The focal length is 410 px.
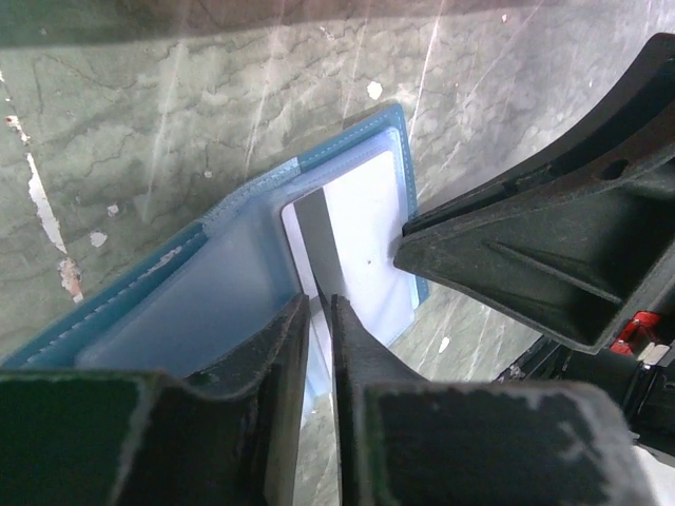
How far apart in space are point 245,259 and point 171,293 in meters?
0.024

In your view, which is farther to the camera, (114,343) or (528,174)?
(528,174)

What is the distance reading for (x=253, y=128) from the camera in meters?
0.132

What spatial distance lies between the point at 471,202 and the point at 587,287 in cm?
5.2

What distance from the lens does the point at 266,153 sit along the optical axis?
137mm

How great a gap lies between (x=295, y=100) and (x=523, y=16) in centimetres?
15.4

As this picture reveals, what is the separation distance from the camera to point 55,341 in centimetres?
11.0

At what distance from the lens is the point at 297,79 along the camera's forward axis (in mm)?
138

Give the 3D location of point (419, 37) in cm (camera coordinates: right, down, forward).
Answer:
(3.4, -9.0, 16.9)

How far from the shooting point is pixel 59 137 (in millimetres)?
99

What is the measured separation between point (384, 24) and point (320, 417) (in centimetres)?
17.0

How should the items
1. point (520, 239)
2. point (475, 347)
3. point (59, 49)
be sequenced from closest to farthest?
point (59, 49)
point (520, 239)
point (475, 347)

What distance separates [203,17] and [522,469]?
12.7 cm

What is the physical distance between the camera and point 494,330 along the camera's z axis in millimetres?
300

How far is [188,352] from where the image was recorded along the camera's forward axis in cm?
11.8

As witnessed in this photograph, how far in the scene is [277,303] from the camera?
13.5 cm

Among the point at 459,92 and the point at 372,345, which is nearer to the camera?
the point at 372,345

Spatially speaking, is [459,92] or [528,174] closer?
[528,174]

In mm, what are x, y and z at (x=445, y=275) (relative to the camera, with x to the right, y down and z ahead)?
(44, 8, 168)

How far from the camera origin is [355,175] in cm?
15.3

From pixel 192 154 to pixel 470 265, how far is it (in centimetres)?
10.9

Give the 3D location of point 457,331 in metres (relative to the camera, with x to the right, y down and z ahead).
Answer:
(0.076, 0.048, 0.261)

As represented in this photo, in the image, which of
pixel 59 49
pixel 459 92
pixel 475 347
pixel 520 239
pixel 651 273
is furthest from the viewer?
pixel 475 347
